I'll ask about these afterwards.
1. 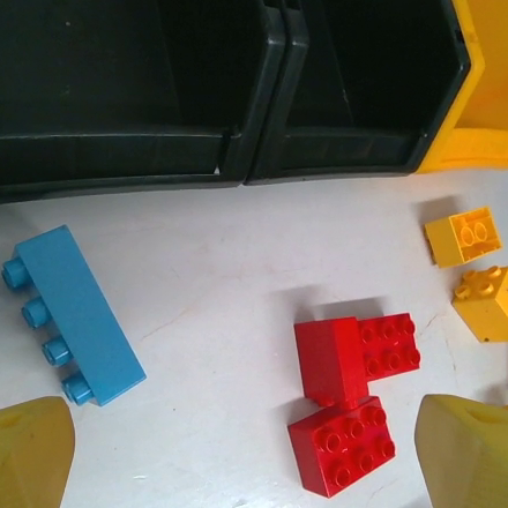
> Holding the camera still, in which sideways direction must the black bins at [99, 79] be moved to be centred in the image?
Right.
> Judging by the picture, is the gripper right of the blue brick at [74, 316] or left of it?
Right.
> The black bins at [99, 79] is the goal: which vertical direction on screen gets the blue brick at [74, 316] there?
Up.
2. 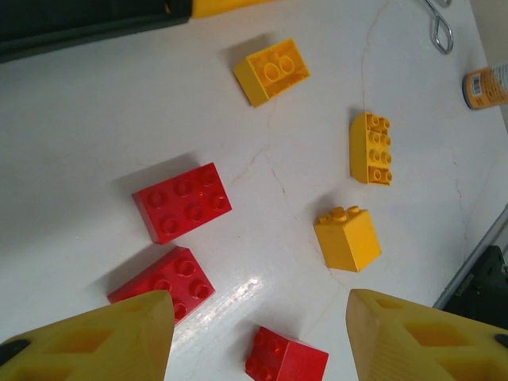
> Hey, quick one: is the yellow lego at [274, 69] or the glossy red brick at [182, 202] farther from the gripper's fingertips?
The yellow lego.
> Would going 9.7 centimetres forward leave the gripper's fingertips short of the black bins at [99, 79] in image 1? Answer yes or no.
Yes.
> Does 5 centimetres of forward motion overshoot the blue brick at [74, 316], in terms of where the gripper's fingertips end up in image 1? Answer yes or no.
No.
